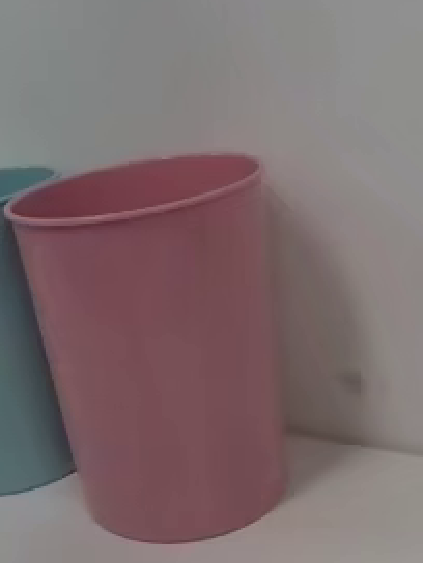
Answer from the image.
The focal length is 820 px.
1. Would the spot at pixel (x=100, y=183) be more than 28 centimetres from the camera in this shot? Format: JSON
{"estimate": true}
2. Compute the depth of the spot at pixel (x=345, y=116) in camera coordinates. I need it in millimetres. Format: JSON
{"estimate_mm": 542}
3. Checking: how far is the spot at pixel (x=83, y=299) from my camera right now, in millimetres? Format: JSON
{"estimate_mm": 476}
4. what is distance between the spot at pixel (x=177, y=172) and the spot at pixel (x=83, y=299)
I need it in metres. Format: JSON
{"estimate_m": 0.146}
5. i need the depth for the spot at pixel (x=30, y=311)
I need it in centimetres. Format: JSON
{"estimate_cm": 57.9}
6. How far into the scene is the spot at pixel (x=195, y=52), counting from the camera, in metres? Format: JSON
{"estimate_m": 0.578}
